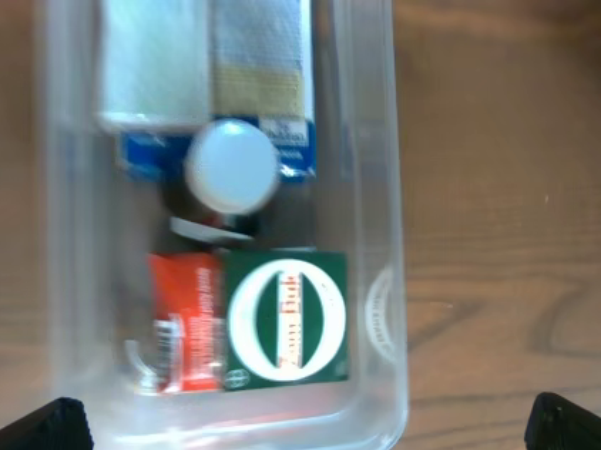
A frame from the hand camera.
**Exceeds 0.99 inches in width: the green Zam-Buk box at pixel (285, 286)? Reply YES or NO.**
YES

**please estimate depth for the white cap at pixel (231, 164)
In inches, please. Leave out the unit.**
6.1

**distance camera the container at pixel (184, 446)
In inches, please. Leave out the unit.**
10.1

